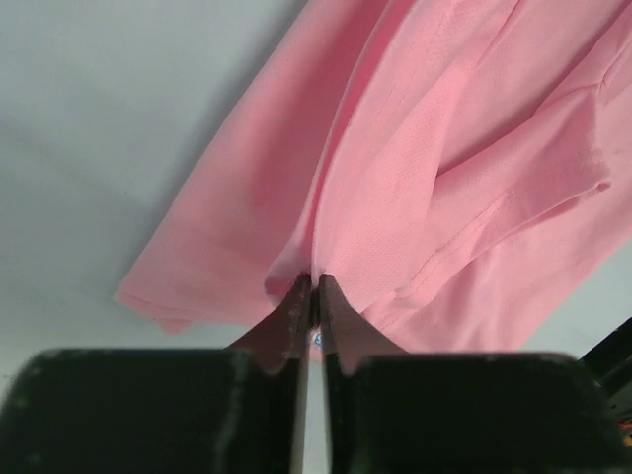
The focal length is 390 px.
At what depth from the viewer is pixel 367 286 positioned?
0.174m

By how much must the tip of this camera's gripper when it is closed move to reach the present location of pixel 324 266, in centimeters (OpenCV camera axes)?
(0.4, -0.6, 0.7)

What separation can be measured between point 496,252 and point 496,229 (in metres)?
0.022

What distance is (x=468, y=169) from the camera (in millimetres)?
182

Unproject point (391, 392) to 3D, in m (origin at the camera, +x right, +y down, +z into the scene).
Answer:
(0.006, 0.012, 0.030)

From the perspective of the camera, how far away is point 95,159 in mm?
156

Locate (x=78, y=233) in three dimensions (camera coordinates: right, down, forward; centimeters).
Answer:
(-10.8, -0.2, 16.8)

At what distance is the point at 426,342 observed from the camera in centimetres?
23.4

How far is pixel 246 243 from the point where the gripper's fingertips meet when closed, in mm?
48

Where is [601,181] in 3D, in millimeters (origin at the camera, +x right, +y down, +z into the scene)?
(125, -25, 163)

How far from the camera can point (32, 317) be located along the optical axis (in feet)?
0.597

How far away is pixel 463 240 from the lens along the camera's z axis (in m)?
0.195

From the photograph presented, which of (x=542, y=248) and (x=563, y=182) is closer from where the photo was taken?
(x=563, y=182)

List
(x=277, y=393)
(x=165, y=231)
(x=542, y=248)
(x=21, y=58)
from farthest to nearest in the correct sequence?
(x=542, y=248), (x=165, y=231), (x=21, y=58), (x=277, y=393)

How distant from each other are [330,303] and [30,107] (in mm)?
137

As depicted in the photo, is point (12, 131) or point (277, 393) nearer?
point (277, 393)

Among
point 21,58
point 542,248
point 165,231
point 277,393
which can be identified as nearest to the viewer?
point 277,393

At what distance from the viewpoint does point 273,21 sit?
0.144 m

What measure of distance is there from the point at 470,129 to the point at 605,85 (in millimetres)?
61

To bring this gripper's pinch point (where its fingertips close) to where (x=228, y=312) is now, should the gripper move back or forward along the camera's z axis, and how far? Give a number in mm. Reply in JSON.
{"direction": "forward", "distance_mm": 44}

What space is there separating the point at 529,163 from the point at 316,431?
220 mm

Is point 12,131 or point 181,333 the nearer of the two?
point 12,131

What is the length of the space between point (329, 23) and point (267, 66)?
29mm

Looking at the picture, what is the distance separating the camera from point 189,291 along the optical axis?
0.606 ft

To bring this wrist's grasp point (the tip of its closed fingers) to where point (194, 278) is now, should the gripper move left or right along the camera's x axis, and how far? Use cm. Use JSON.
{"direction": "left", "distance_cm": 5.8}

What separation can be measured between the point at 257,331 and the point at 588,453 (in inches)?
2.78

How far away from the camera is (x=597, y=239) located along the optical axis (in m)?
0.225
